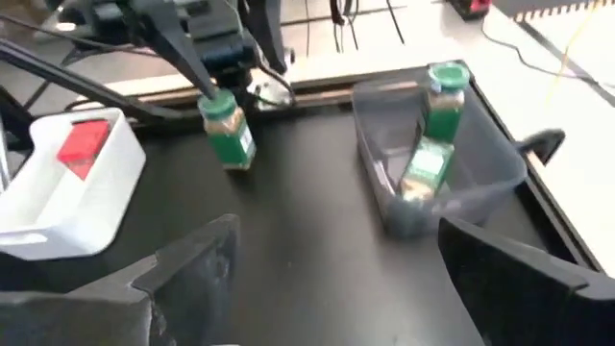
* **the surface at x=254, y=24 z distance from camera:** 29 cm
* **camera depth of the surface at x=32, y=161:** 43 cm
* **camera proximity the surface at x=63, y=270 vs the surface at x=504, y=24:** the surface at x=63, y=270
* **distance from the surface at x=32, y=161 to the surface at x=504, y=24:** 267 cm
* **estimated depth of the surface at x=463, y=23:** 223 cm
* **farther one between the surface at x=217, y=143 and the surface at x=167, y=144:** the surface at x=167, y=144
